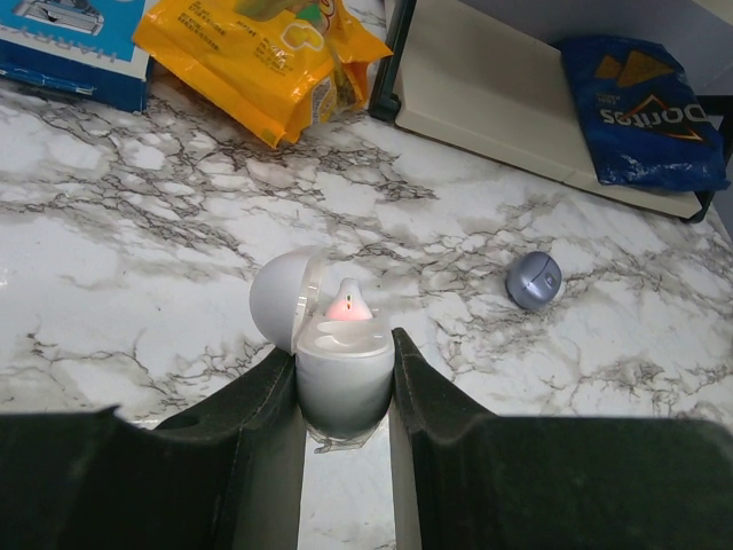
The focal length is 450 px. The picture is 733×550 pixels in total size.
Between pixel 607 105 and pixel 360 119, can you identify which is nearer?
pixel 360 119

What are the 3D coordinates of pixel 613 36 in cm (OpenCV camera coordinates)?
(36.4, -36.5, 66.3)

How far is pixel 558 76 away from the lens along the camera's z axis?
615 millimetres

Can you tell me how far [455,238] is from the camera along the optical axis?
1.399ft

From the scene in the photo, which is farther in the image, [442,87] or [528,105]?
[528,105]

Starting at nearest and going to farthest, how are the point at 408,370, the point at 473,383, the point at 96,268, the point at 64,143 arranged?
the point at 408,370 → the point at 96,268 → the point at 64,143 → the point at 473,383

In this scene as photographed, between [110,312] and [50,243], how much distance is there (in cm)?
5.7

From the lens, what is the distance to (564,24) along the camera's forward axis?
0.644 metres

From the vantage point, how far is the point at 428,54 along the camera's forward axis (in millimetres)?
496

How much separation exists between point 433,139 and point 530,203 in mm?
132

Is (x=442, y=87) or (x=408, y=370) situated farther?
(x=442, y=87)

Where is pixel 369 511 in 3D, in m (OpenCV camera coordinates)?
(0.000, 0.148, 0.286)

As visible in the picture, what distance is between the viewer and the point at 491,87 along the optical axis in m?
0.525

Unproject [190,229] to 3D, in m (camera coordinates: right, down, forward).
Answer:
(-0.126, -0.036, 0.316)

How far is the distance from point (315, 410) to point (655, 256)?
606 millimetres

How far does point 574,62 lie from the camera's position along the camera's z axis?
63.2 cm

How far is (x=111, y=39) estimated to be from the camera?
1.044ft

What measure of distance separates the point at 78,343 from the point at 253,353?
10.1 centimetres

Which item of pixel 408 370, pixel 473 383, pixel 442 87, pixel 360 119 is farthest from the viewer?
pixel 442 87

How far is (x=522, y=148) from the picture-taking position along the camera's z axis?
496 millimetres

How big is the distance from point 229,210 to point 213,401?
0.274 metres

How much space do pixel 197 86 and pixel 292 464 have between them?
0.318 m

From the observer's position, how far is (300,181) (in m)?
0.376
